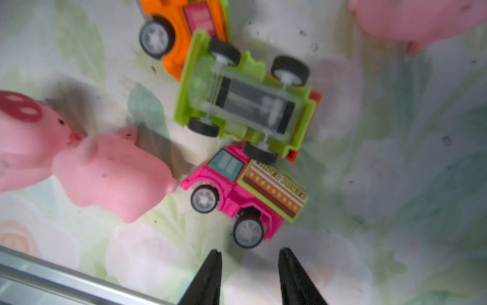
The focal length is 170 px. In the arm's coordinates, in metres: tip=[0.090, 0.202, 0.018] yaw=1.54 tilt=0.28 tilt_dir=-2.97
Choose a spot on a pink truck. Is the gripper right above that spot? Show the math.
Pink truck: at (244, 195)
Spot straight below the gripper: (247, 244)
Error right in the image ≈ 0.000 m
Error up in the image ≈ 0.038 m
Image right, in the arm's axes = (cos(yaw), sin(yaw)) = (cos(1.54), sin(1.54)) = (0.031, 1.000)
Image up, in the arm's axes = (-sin(yaw), cos(yaw)) = (-1.000, 0.031)
Move = error right × image right + error up × image up = 0.000 × (0.031, 1.000) + 0.038 × (-1.000, 0.031) = (-0.038, 0.001) m
New position = tip + move = (0.090, 0.202) + (-0.038, 0.001) = (0.052, 0.203) m
Distance to move = √((-0.038)² + 0.001²) = 0.038 m
Lined up (within 0.02 m)? 0.038 ≥ 0.02, so no
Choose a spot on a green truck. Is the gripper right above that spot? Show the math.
Green truck: at (244, 103)
Spot straight below the gripper: (247, 244)
Error right in the image ≈ 0.001 m
Error up in the image ≈ 0.074 m
Image right, in the arm's axes = (cos(yaw), sin(yaw)) = (cos(1.54), sin(1.54)) = (0.031, 1.000)
Image up, in the arm's axes = (-sin(yaw), cos(yaw)) = (-1.000, 0.031)
Move = error right × image right + error up × image up = 0.001 × (0.031, 1.000) + 0.074 × (-1.000, 0.031) = (-0.074, 0.003) m
New position = tip + move = (0.090, 0.202) + (-0.074, 0.003) = (0.016, 0.205) m
Distance to move = √((-0.074)² + 0.003²) = 0.074 m
Lined up (within 0.02 m)? 0.074 ≥ 0.02, so no
